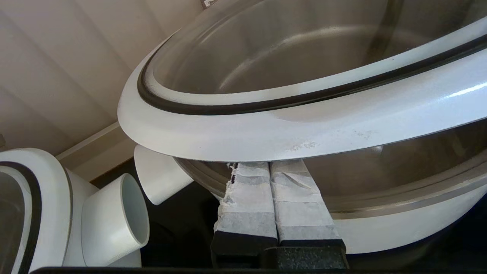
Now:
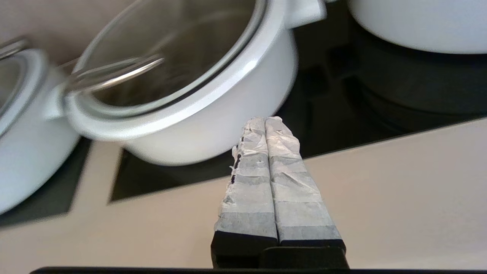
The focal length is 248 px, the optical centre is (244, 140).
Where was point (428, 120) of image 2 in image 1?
out of view
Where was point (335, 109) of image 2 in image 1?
out of view
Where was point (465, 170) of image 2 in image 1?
out of view
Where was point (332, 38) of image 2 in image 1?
[187, 216]
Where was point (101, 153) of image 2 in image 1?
out of view
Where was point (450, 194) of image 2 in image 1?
out of view
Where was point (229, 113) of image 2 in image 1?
out of view
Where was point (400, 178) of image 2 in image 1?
out of view
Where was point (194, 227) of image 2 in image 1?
out of view
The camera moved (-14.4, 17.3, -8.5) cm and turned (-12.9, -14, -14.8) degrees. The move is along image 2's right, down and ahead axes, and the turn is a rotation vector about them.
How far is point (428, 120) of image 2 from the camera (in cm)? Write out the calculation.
In image 1: out of view, so can't triangulate
Estimated depth ≈ 27.7 cm
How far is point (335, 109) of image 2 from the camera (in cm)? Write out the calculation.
In image 1: out of view, so can't triangulate
Estimated depth ≈ 32.3 cm
